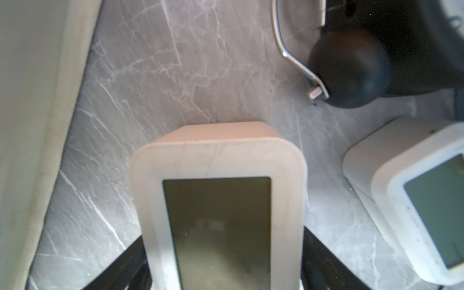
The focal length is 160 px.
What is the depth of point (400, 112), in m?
0.103
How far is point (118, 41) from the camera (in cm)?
9.8
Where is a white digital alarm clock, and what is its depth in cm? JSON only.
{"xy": [403, 167], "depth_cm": 8.0}
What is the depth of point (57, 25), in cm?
9.6
